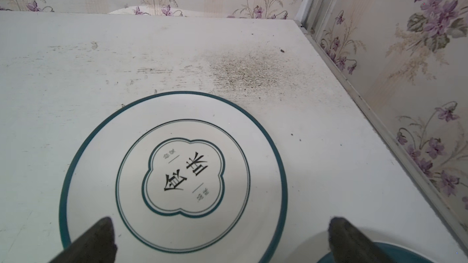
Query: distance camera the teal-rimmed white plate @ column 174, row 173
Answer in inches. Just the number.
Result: 8.0
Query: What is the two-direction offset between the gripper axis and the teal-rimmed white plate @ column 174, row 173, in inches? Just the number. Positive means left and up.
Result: [1.6, -2.4]
